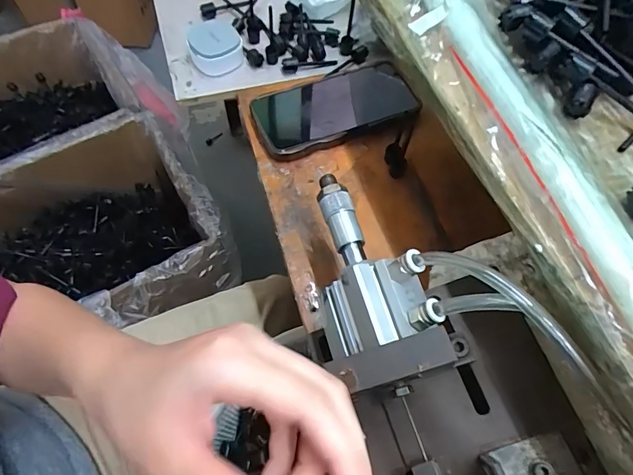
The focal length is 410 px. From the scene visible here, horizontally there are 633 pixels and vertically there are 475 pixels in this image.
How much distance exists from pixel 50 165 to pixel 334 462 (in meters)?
0.775

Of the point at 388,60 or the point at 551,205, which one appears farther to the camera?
the point at 388,60

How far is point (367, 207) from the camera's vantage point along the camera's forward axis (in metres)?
0.391

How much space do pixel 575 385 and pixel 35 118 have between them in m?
1.042

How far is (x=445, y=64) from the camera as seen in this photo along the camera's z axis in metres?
0.275

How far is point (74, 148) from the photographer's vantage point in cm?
72.6

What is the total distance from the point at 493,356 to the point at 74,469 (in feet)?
1.180

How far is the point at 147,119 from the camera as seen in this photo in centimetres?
74.7

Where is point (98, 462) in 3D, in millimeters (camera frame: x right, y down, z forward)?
(-210, 217, 382)

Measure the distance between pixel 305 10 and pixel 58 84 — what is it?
717mm

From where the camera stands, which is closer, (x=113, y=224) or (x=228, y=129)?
(x=113, y=224)

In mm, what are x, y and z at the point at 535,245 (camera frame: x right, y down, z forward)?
(115, 5, 218)

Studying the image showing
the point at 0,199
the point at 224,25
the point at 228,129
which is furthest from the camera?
the point at 228,129

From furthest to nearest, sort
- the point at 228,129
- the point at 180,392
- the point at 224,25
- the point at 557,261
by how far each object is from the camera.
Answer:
the point at 228,129
the point at 224,25
the point at 557,261
the point at 180,392

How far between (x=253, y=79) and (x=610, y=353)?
40.3 centimetres

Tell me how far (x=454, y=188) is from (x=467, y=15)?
14.4 centimetres

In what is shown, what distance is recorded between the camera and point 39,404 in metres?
0.379

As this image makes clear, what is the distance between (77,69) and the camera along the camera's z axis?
94.2cm

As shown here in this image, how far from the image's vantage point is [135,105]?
784 mm

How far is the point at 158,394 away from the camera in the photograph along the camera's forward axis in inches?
6.44

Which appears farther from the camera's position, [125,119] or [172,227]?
[172,227]

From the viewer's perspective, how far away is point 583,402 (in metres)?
0.265

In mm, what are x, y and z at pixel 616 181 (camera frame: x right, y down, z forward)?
(171, -32, 240)
